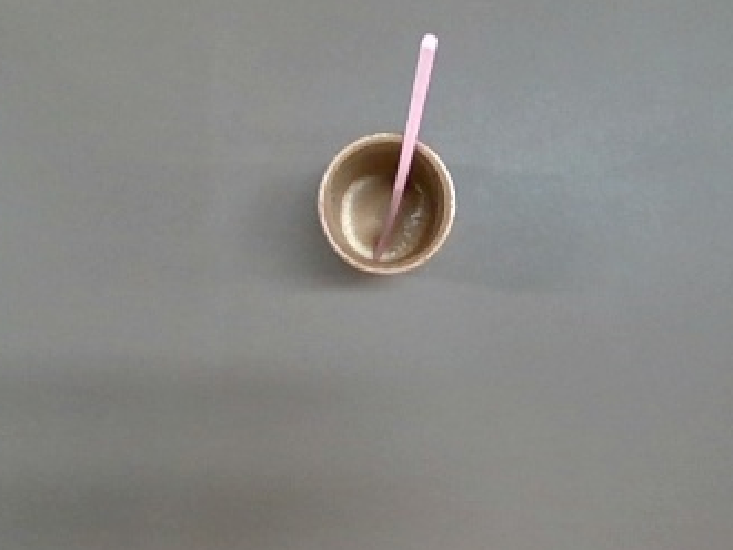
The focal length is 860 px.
Find the depth of the wooden cup near x=389, y=205. Give it in centimeters. Just the number. 60.0
Is the gap between the camera and the surface at x=620, y=400 smaller than 130 cm? Answer yes or no. yes
Tell me the distance from the viewpoint to the surface at x=589, y=225. Give it in centimeters. Just the number. 62.8
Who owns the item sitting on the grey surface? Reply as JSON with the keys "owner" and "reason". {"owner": null, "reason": "I can't tell who owns it from a photo."}
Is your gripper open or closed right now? Can't tell; no gripper in view.
what is distance between the wooden cup near x=389, y=205 and the surface at x=565, y=3
Give it in centimeters. Just the number. 19.1
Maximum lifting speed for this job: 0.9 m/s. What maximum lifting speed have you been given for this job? 0.9 m/s
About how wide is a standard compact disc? A standard compact disc is about 12 centimetres across.
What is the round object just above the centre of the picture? It is a brownish cup, seen from above.
